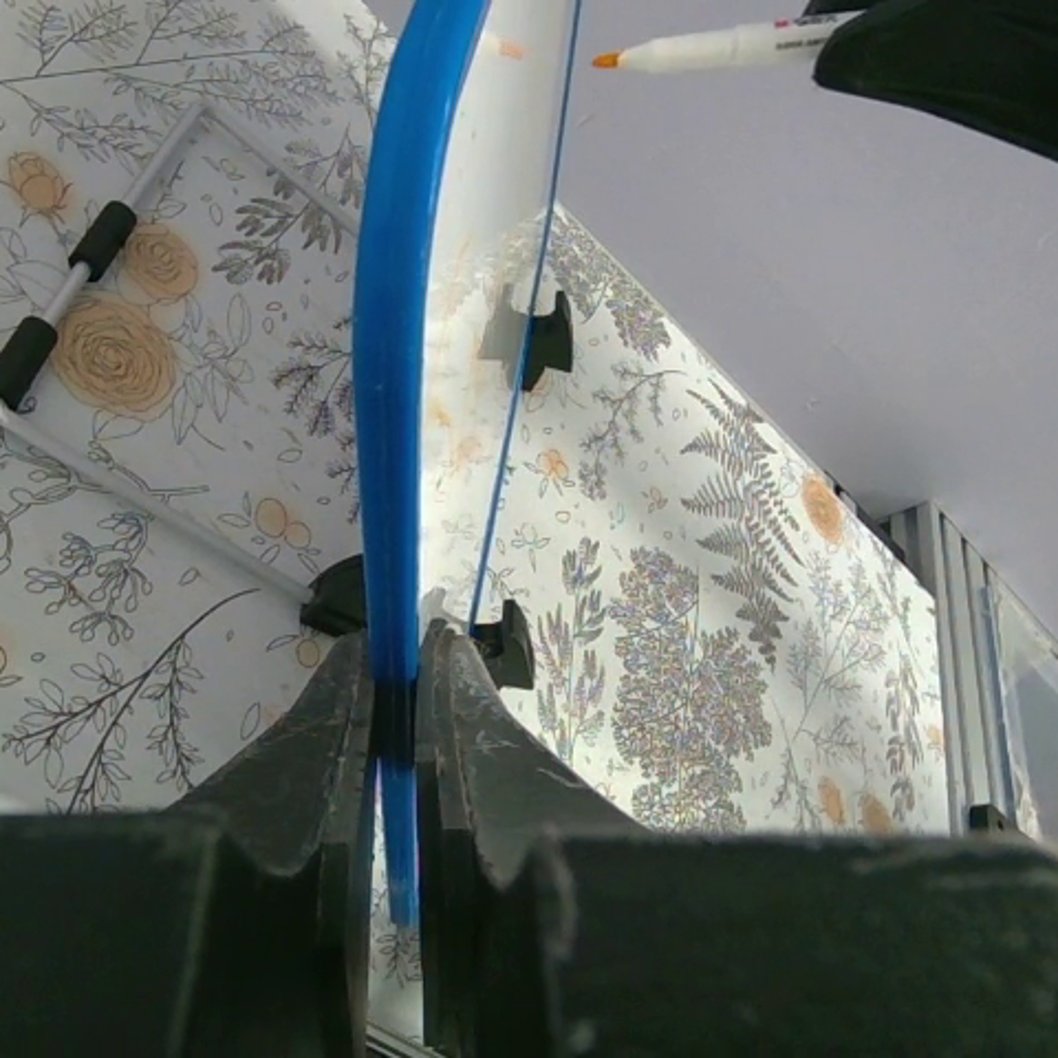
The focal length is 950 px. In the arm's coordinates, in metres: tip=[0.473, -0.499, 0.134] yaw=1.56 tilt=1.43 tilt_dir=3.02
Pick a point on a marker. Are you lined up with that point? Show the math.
Marker: pixel (743, 54)
Where the gripper would land if it went straight down: (120, 803)
Gap right in the picture: about 0.069 m
Gap up in the picture: about 0.167 m
Picture right, in the arm's axes = (cos(yaw), sin(yaw)) = (cos(1.56), sin(1.56)) = (0.011, 1.000)
Picture up, in the arm's axes = (-sin(yaw), cos(yaw)) = (-1.000, 0.011)
Move = gap right * picture right + gap up * picture up = 0.069 * (0.011, 1.000) + 0.167 * (-1.000, 0.011) = (-0.166, 0.071) m
New position = tip + move = (0.473, -0.499) + (-0.166, 0.071) = (0.307, -0.428) m
Distance to move = sqrt((-0.166)^2 + 0.071^2) = 0.181 m
Lined up (within 0.02 m)? 0.181 >= 0.02, so no
